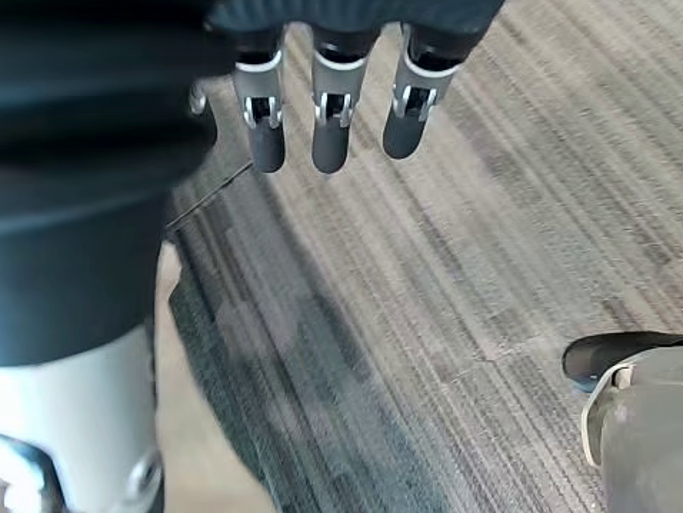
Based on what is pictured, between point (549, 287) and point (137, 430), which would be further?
point (549, 287)

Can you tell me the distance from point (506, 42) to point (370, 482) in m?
0.644

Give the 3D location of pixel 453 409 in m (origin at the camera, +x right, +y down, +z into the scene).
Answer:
(0.148, 0.202, 0.578)

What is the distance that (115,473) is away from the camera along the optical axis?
61 mm

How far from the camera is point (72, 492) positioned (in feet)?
0.188

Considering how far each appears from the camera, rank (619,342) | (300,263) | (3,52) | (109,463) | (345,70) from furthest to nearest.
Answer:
1. (300,263)
2. (619,342)
3. (345,70)
4. (109,463)
5. (3,52)

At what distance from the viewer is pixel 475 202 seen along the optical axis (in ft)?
2.004

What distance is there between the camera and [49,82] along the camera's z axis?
3.9cm

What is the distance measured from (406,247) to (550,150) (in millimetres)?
219

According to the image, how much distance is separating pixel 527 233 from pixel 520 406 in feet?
0.715

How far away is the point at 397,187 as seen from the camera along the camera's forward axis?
2.168 feet

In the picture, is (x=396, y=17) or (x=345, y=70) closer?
(x=396, y=17)

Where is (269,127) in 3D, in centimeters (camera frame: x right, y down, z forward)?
(-2.8, -4.9, 16.6)

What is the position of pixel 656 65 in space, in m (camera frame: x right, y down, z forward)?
(0.376, -0.229, 0.556)

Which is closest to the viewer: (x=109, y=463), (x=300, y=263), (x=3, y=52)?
(x=3, y=52)

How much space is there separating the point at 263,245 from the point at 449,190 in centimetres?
31.6

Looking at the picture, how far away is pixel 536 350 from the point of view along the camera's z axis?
1.817 ft

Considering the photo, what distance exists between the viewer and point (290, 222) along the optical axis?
726mm

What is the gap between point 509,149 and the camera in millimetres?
606

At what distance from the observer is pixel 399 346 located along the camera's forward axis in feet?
2.021

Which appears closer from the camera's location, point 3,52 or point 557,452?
point 3,52

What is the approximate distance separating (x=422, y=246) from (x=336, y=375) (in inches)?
8.95

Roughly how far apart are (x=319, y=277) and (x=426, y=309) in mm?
174
